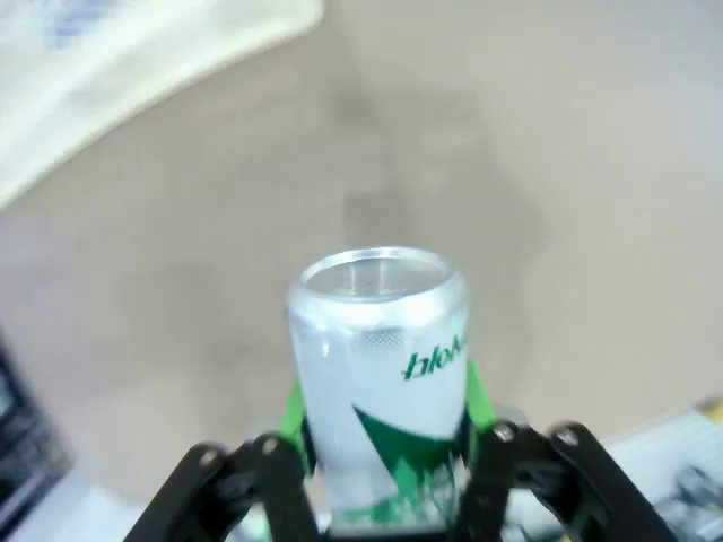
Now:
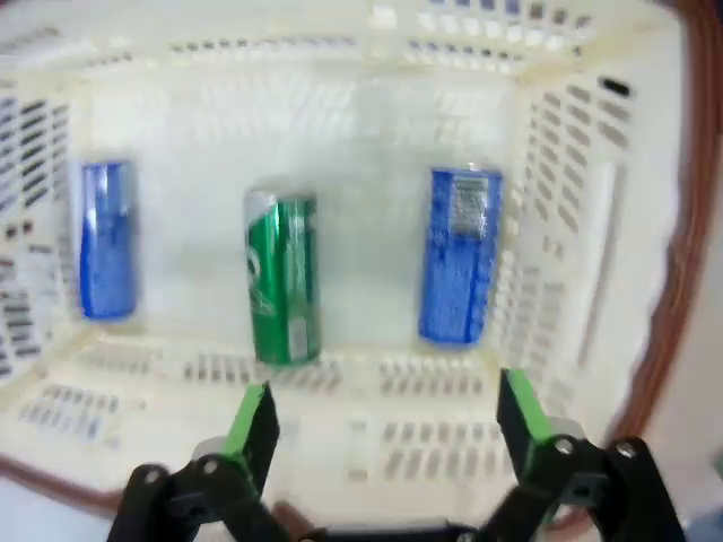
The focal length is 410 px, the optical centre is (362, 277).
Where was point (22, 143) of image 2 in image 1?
out of view
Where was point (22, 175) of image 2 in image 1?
out of view
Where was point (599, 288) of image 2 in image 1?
out of view
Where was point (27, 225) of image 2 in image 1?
out of view
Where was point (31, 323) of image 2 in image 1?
out of view
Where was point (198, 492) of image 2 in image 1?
on the gripper
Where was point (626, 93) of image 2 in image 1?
out of view
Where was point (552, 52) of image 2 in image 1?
out of view
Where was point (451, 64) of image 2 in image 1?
out of view
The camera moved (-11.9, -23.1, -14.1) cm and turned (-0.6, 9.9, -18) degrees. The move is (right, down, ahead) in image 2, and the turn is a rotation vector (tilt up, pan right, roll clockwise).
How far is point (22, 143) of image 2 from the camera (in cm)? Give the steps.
Same point in image 1: out of view, so can't triangulate
Estimated depth ≈ 21.1 cm
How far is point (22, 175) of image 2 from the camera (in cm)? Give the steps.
Same point in image 1: out of view, so can't triangulate
Estimated depth ≈ 21.8 cm
